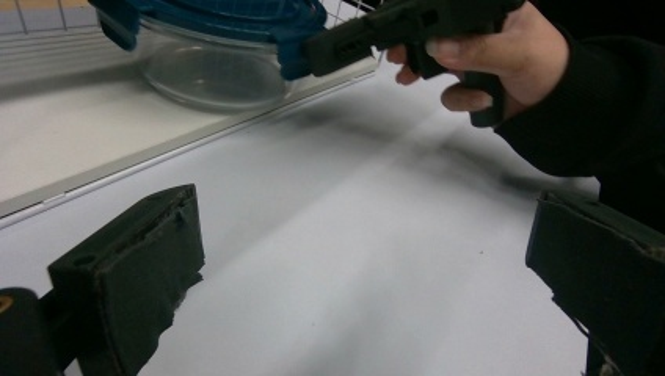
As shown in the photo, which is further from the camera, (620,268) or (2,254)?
(2,254)

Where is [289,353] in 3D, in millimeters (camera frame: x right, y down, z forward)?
(-20, 76, 156)

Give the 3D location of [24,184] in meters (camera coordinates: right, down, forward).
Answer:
(-0.151, -0.002, 0.165)

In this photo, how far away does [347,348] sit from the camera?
165 mm

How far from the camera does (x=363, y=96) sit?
0.360 meters

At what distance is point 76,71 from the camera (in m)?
0.238

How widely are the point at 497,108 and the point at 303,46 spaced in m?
0.152

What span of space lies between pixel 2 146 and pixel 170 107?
0.302ft

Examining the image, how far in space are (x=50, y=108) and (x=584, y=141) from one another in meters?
0.360

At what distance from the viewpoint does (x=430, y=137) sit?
1.103ft

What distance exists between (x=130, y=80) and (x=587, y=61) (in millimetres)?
321

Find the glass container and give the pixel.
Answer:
(212,74)

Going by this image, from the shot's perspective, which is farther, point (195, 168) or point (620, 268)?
point (195, 168)

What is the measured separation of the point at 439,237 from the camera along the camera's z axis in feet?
0.778

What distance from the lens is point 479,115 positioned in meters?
0.261

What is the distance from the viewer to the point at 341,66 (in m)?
0.214

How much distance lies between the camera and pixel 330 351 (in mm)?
162

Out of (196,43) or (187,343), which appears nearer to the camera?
(187,343)
